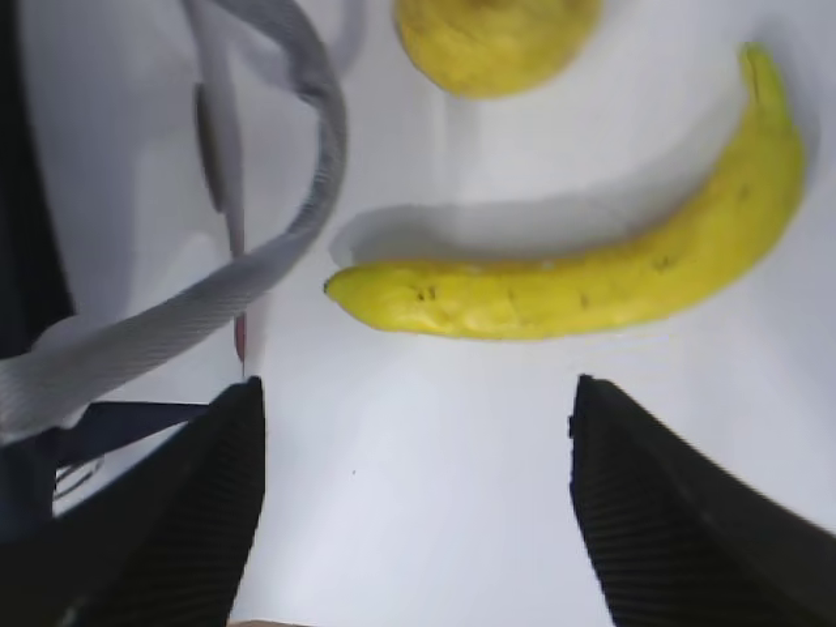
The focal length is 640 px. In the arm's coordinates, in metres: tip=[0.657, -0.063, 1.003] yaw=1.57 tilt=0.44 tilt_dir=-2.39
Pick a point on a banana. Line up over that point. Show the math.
Banana: pixel (575, 282)
Where the gripper would land: (521, 309)
Error right in the image ≈ 0.022 m
Error up in the image ≈ 0.012 m
Image right, in the arm's axes = (cos(yaw), sin(yaw)) = (cos(1.57), sin(1.57)) = (0.001, 1.000)
Image up, in the arm's axes = (-sin(yaw), cos(yaw)) = (-1.000, 0.001)
Move = error right × image right + error up × image up = 0.022 × (0.001, 1.000) + 0.012 × (-1.000, 0.001) = (-0.012, 0.022) m
Target = tip + move = (0.657, -0.063) + (-0.012, 0.022) = (0.645, -0.041) m
Length of the move = √((-0.012)² + 0.022²) = 0.025 m
Lined up already (within 0.02 m)? 0.025 ≥ 0.02, so no
